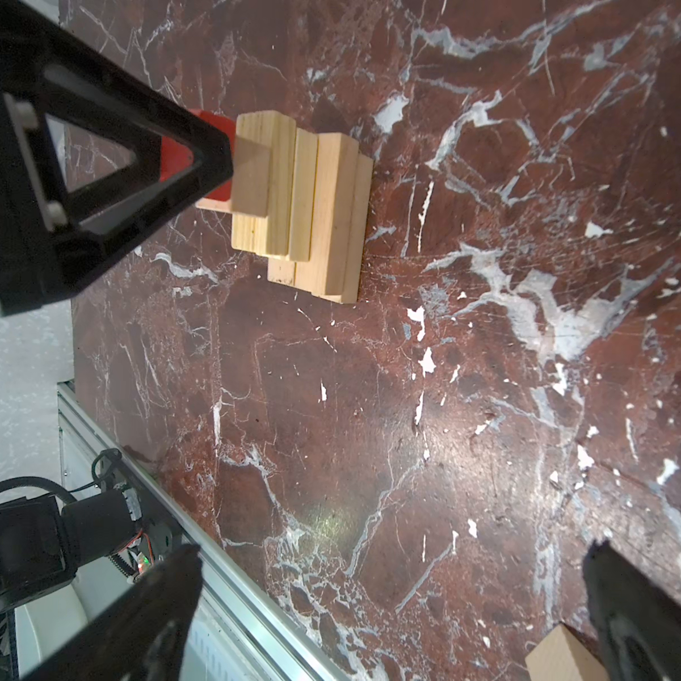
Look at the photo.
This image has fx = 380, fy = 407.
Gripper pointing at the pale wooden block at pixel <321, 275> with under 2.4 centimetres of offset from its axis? No
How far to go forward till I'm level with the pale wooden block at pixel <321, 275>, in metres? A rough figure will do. 0.14
